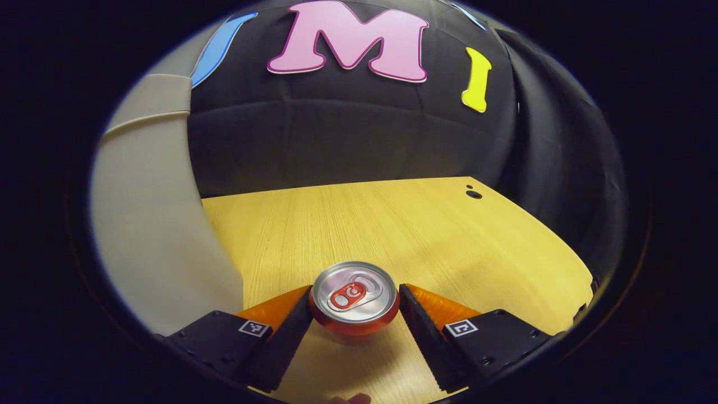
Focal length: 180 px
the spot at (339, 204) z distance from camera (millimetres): 400
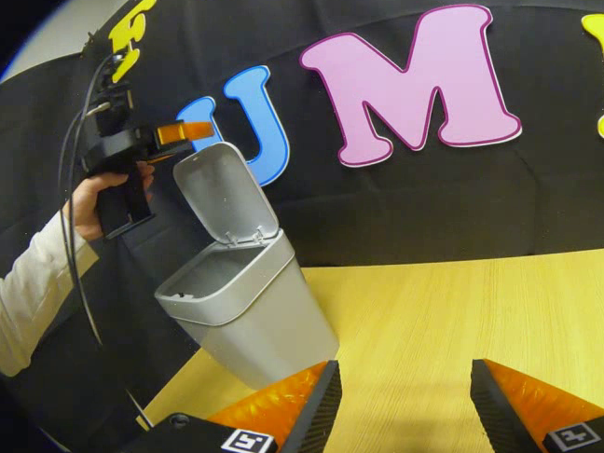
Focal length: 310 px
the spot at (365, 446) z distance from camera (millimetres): 334
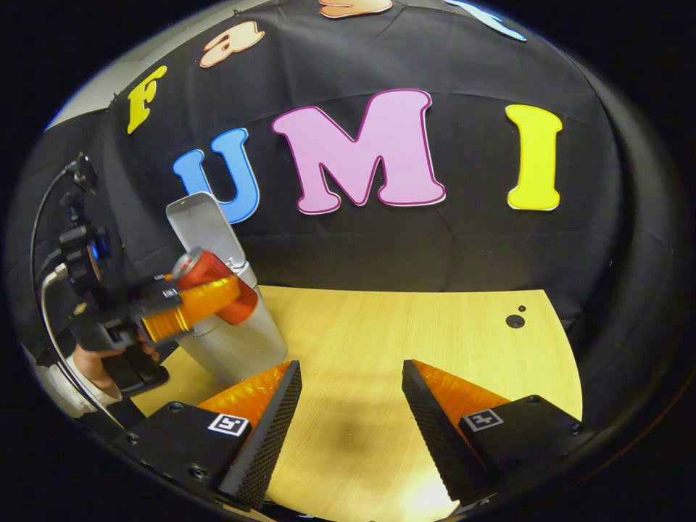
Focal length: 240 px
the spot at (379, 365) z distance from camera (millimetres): 484
